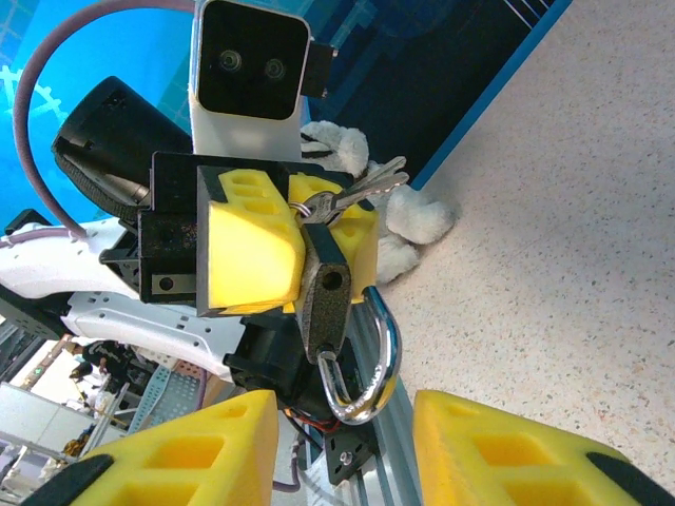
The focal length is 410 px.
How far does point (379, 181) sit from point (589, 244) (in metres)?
0.278

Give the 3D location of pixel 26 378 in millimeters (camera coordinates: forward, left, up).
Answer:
(4325, 3306, -1290)

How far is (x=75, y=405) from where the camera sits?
408.5 centimetres

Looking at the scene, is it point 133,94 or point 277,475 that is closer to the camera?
point 133,94

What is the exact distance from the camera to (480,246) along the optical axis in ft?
1.491

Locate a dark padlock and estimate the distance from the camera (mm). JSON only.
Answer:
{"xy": [325, 286], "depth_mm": 108}

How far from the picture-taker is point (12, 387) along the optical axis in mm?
4124

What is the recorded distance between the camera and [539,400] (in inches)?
11.63

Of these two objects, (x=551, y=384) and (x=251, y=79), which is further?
(x=551, y=384)

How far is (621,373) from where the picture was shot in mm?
259

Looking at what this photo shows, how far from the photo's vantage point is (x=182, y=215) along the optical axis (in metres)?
0.175

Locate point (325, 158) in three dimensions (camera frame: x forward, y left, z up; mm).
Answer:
(500, 17, 119)

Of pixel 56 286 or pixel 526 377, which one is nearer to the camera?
pixel 526 377

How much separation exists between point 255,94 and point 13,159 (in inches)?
26.75

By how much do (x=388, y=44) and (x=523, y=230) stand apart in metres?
0.406

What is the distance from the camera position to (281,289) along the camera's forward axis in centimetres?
11.6

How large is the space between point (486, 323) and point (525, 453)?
33.0cm

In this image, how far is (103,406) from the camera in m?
3.783
